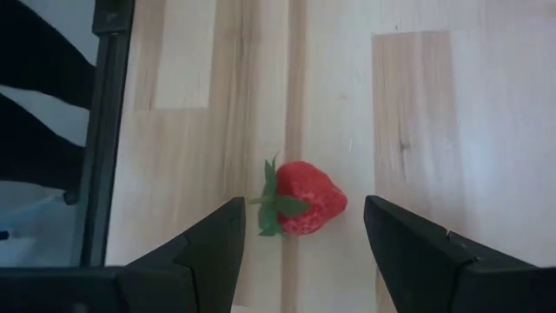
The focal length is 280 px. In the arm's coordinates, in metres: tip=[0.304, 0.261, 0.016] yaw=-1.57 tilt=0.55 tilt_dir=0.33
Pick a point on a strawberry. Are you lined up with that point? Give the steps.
Strawberry: at (303, 209)
Where the gripper would land: (307, 206)
Offset right in the image ≈ -0.002 m
Offset up in the image ≈ -0.001 m
Image right, in the arm's axes = (cos(yaw), sin(yaw)) = (cos(-1.57), sin(-1.57)) = (0.001, -1.000)
Image up, in the arm's axes = (-sin(yaw), cos(yaw)) = (1.000, 0.001)
Move = offset right × image right + offset up × image up = -0.002 × (0.001, -1.000) + (-0.001) × (1.000, 0.001) = (-0.001, 0.002) m
Target = tip + move = (0.304, 0.261) + (-0.001, 0.002) = (0.303, 0.263) m
Length of the move = √((-0.001)² + 0.002²) = 0.002 m
Lined up (within 0.02 m)? 0.002 < 0.02, so yes
